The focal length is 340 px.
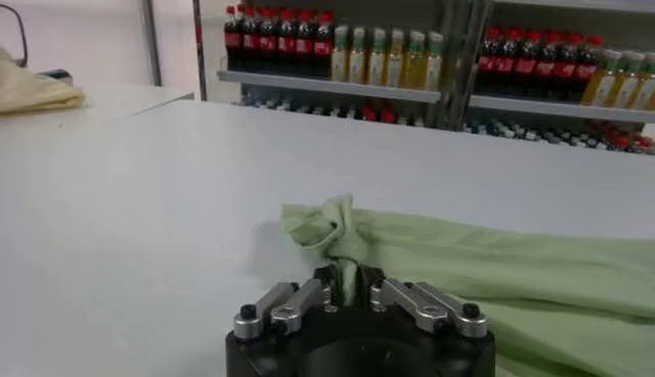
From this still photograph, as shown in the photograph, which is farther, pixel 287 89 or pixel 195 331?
pixel 287 89

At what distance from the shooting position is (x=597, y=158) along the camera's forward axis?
49.7cm

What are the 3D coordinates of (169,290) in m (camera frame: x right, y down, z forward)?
(-0.097, 0.059, 0.205)

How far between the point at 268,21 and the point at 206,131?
39.93 inches

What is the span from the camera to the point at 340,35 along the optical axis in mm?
1276

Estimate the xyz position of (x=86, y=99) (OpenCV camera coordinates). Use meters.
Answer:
(-0.400, -0.156, 0.555)

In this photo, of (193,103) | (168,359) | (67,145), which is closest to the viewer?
(168,359)

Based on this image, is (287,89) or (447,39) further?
(287,89)

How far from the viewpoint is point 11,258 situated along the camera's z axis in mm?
218

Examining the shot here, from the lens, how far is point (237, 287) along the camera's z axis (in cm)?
21.3

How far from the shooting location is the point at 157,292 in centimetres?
20.3

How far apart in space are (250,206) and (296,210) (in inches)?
1.86

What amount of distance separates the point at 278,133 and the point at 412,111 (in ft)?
3.941

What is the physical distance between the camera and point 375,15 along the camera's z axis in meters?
1.502

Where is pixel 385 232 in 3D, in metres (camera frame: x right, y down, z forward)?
(0.047, 0.031, 0.273)

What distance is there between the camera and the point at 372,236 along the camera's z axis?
269 mm

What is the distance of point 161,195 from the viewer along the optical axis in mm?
304

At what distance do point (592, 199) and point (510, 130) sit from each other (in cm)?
110.3

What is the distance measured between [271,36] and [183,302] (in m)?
1.301

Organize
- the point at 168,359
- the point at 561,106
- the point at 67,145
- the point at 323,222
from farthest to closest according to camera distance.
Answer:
the point at 561,106
the point at 67,145
the point at 323,222
the point at 168,359

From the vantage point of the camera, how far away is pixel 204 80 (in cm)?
130.2

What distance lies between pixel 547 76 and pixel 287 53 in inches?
38.85

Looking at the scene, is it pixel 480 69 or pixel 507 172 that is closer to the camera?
pixel 507 172
